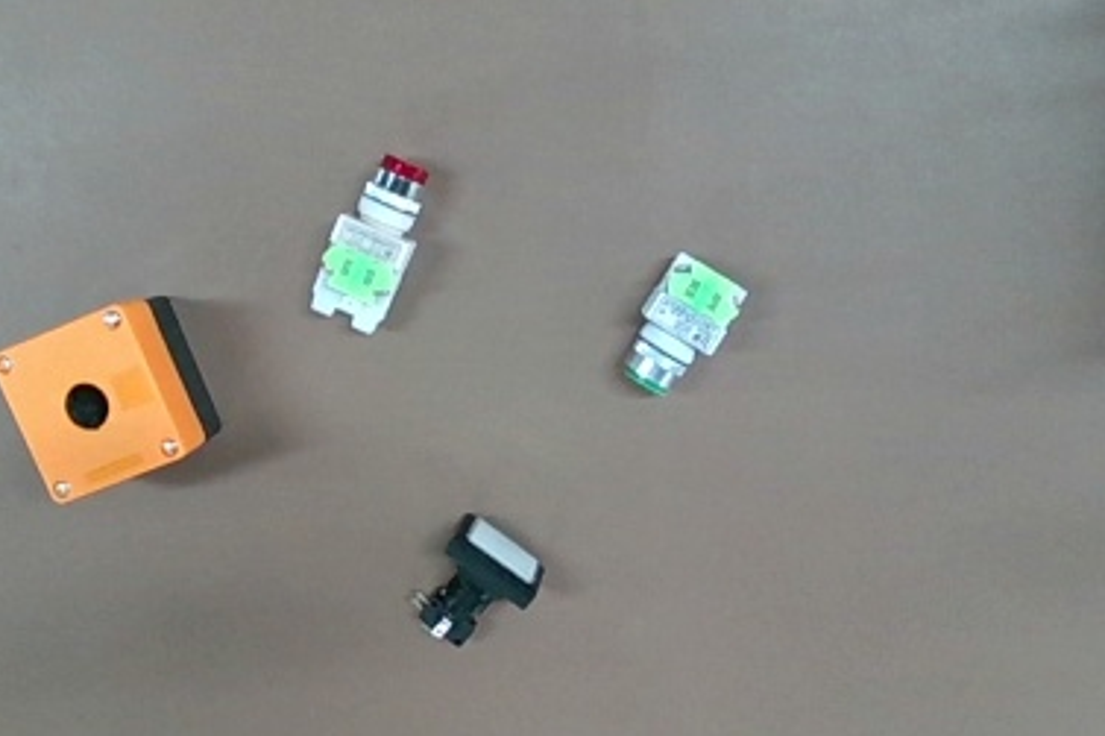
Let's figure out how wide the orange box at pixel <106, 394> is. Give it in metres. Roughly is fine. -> 0.09 m
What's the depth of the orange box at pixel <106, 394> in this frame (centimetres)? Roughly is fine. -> 52 cm
